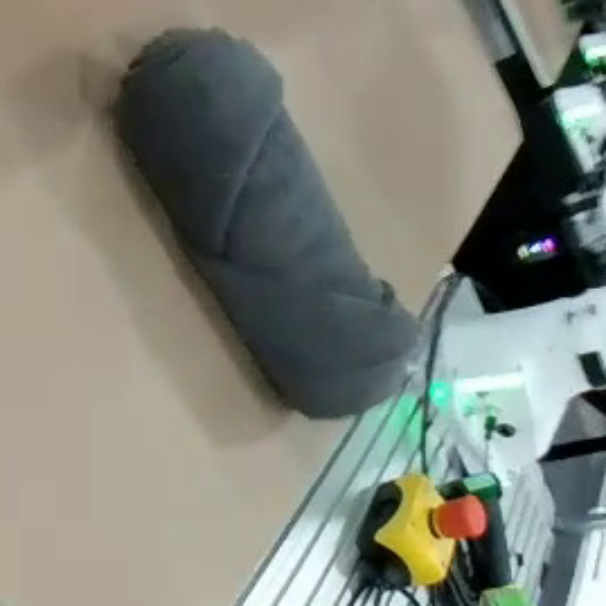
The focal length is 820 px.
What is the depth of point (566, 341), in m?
0.849
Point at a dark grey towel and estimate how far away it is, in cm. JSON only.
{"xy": [208, 131], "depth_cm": 35.3}
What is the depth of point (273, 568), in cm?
63.9
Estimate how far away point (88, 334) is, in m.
0.349
